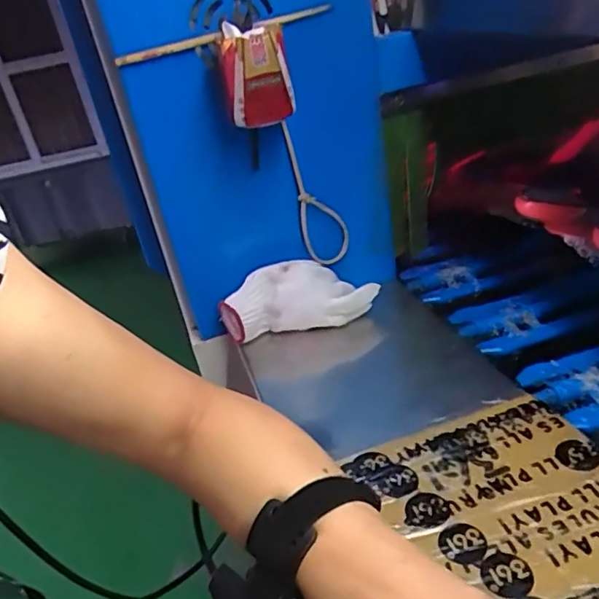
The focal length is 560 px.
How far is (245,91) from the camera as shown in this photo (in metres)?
0.544

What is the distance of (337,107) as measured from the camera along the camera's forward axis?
2.398 ft

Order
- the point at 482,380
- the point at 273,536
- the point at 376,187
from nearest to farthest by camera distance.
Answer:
the point at 273,536 → the point at 482,380 → the point at 376,187

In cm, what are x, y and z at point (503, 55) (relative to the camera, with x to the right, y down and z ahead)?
(24.9, -29.7, 68.5)

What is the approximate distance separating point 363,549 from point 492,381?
1.064 ft

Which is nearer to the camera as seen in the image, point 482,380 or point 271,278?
point 482,380

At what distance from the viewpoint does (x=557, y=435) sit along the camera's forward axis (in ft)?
1.578

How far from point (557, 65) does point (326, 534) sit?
0.728 m

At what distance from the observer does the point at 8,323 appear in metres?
0.251

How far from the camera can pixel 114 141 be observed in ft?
2.302

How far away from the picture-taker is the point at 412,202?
2.638 feet

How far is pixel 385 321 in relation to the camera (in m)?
0.684

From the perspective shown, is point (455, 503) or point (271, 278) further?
point (271, 278)

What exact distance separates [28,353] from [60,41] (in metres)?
2.695

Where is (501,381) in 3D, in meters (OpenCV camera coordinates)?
(0.199, 0.081, 0.553)

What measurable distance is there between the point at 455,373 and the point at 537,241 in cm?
37.9

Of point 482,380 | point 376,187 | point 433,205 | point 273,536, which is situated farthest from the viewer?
point 433,205

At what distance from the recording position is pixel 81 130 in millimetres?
2596

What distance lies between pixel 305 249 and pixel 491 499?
0.377 m

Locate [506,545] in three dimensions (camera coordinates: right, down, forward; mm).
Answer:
(149, 177, 403)

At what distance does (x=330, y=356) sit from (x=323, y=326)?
37 mm

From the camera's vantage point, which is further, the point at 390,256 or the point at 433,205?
the point at 433,205

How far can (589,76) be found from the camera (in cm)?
80.1
